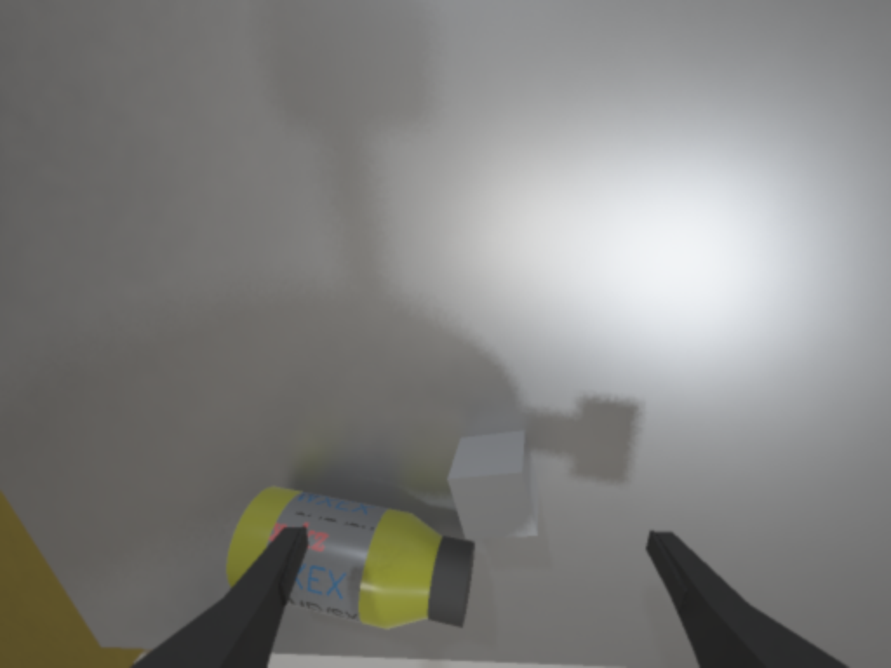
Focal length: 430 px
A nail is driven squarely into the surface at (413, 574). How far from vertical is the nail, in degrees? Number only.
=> 50
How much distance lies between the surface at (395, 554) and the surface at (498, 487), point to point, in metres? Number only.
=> 0.05
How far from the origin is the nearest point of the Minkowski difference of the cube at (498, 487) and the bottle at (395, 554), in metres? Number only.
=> 0.01
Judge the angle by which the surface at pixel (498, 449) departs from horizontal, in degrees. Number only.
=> 90
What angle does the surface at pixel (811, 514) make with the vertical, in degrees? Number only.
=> 90
